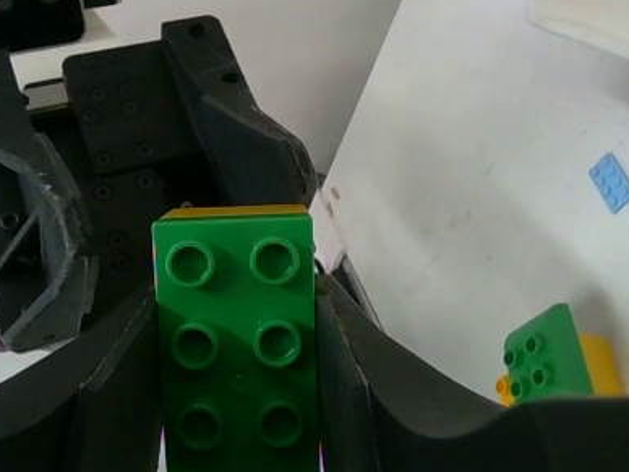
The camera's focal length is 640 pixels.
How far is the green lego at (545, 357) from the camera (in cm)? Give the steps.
True span: about 3.5 cm
Edge pixels: (508, 367), (580, 348)
Span in the image = sqrt((580 - 508)^2 + (367 - 348)^2) = 74 px
Distance from the camera = focal length * true span / span in the image = 640 * 3.5 / 74 = 30.3 cm
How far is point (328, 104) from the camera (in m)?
0.787
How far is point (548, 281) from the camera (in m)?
0.360
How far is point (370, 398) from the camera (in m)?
0.078
